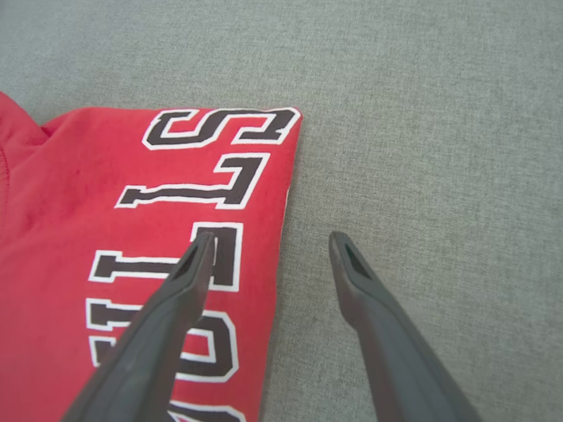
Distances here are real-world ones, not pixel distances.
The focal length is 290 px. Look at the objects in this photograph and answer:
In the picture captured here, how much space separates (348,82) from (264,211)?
0.293 feet

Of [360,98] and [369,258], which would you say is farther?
[360,98]

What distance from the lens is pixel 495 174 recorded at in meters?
0.12

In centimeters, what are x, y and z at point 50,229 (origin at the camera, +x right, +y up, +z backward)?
(-10.4, -0.8, -12.6)

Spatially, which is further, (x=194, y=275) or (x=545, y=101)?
(x=545, y=101)

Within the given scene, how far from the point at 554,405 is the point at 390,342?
0.300ft

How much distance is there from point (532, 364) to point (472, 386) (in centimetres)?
2.4

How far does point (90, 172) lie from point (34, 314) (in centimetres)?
6.6

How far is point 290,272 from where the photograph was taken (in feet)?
0.42

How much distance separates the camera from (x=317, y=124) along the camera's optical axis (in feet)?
0.48

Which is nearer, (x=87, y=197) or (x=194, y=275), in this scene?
(x=194, y=275)

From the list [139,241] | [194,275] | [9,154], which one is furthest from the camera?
[9,154]

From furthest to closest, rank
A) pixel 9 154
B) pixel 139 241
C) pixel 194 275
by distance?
1. pixel 9 154
2. pixel 139 241
3. pixel 194 275

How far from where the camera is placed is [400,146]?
0.443 feet

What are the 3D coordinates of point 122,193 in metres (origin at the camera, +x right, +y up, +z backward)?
(-0.071, 0.008, -0.126)

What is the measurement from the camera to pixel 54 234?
0.12 metres

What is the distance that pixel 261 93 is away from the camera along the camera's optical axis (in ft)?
0.53

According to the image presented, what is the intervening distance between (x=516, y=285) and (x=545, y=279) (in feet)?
0.04

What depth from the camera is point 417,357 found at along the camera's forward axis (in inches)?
2.42

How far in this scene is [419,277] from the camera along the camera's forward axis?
119mm

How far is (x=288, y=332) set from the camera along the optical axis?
12.4 centimetres

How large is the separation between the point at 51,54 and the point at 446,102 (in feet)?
0.91

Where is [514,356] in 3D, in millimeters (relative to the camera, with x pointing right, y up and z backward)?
(88, -55, -106)
